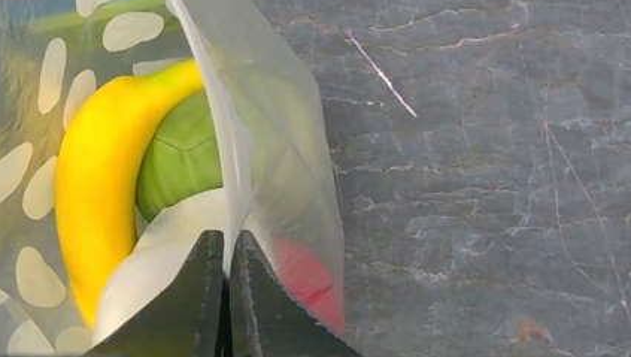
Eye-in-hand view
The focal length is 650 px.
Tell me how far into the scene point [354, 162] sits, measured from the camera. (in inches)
15.1
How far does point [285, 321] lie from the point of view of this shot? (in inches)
3.6
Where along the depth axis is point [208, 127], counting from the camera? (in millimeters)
281
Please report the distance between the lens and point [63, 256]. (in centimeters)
24.1
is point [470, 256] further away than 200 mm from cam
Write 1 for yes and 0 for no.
1
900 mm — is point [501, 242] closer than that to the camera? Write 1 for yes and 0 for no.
1
